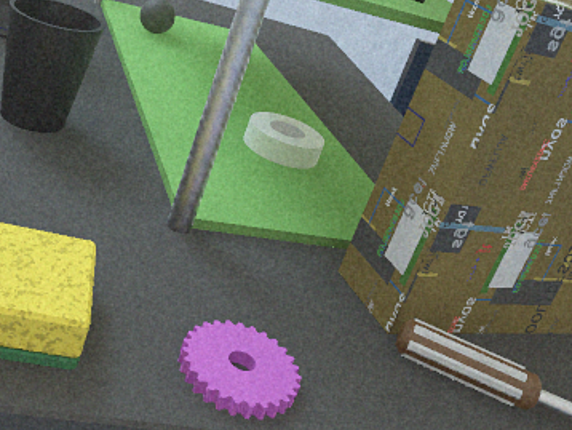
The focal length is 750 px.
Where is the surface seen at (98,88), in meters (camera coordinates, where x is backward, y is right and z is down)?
(-0.639, -0.164, -0.110)

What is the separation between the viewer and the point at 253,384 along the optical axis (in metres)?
0.366

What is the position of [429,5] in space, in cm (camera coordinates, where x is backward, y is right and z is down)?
(-51.7, 10.0, -14.6)

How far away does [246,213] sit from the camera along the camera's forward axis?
1.691ft

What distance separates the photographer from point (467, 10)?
0.415 meters

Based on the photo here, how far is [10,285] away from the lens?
333 mm

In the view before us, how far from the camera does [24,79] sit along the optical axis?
50.3 centimetres

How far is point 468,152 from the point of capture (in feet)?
1.345

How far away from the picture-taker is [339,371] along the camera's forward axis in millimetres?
412

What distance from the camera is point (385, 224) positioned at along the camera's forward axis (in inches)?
18.33

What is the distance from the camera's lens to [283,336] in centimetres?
42.1

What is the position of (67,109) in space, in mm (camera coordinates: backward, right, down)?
(-535, -159, -77)
